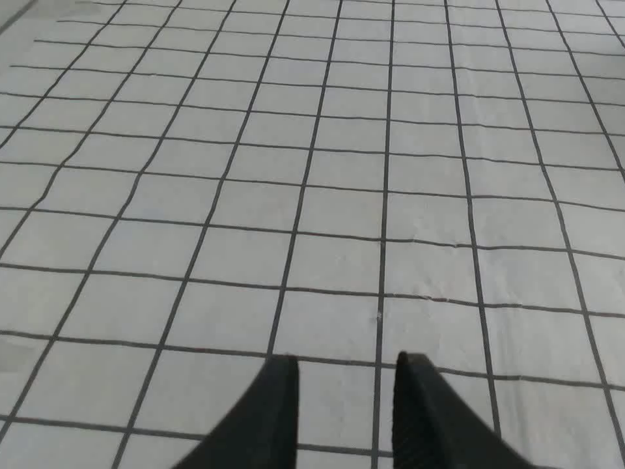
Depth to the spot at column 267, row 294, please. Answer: 29.1 centimeters
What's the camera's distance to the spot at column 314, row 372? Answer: 25.8 centimeters
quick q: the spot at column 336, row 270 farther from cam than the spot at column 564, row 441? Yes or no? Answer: yes
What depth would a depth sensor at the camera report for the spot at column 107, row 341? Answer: 27.1 centimeters
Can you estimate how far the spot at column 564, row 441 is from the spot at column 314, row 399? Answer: 10.2 centimeters
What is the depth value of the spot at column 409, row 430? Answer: 9.8 centimeters
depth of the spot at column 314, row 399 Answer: 24.9 centimeters
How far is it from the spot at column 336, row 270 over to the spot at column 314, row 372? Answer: 6.2 centimeters
